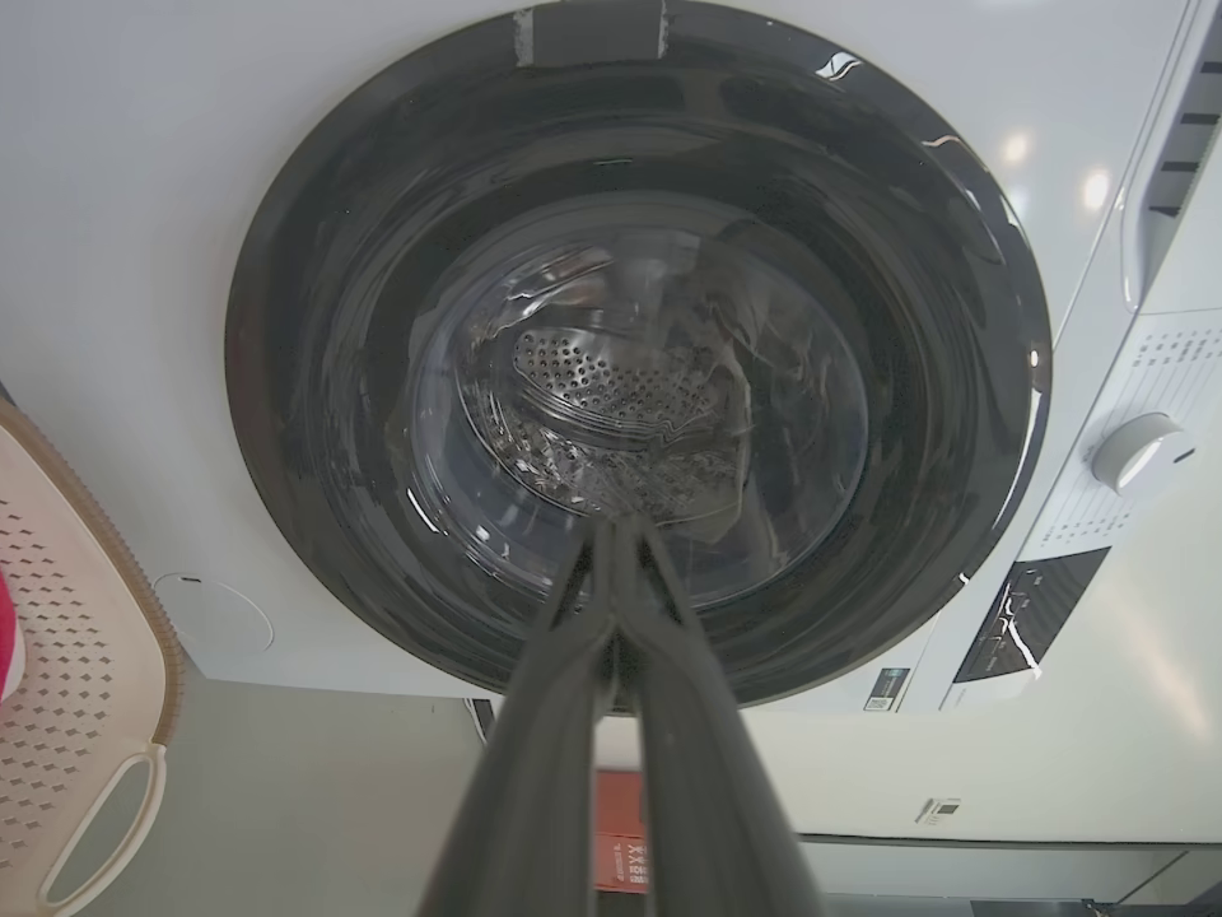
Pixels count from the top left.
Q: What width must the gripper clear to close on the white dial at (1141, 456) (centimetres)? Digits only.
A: 5.4
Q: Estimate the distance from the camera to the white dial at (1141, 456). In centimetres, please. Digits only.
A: 38.7
